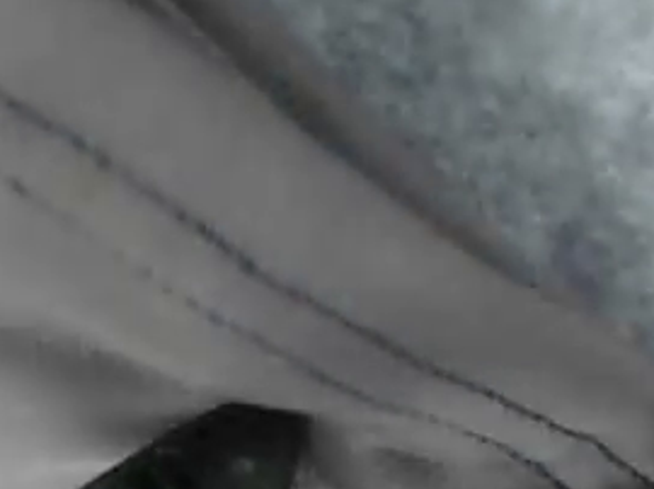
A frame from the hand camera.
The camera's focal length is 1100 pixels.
Question: closer to camera: the spot at pixel 30,434 or the spot at pixel 376,37? Tell me briefly.
Answer: The spot at pixel 376,37 is closer.

Question: Can you measure the spot at pixel 483,422 to the spot at pixel 500,245, in mm? Tell me briefly.
Answer: About 19 millimeters apart.

Question: What's the z-distance of the spot at pixel 597,325 from the camera, in mm? Tell me briefly.
Answer: Around 106 millimeters.

Question: Camera-to-spot at pixel 500,245 range, in mm? Tell me briefly.
Answer: The camera is 107 millimeters from the spot at pixel 500,245.

Question: What is the depth value of the spot at pixel 468,141, in mm? Tell me briefly.
Answer: Around 101 millimeters.

